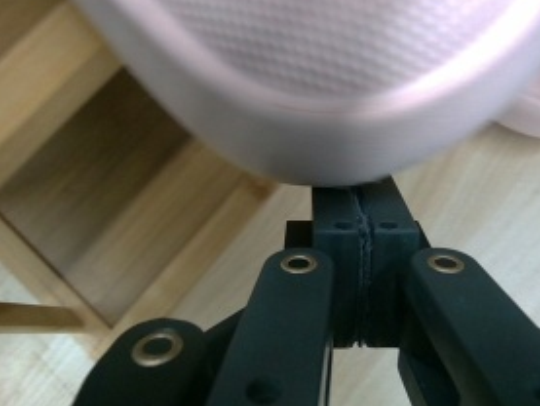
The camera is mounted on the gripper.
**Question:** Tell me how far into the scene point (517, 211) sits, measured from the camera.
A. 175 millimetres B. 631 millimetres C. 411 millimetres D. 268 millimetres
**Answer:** D

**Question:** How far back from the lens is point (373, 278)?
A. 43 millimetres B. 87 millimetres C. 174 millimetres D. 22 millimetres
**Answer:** B

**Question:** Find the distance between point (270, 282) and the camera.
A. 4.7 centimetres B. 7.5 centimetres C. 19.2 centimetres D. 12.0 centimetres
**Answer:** B

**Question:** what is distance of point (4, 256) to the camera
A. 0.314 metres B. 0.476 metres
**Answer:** A

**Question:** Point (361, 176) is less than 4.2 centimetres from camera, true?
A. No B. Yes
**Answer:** A

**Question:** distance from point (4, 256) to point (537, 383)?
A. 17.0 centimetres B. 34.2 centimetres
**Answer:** B

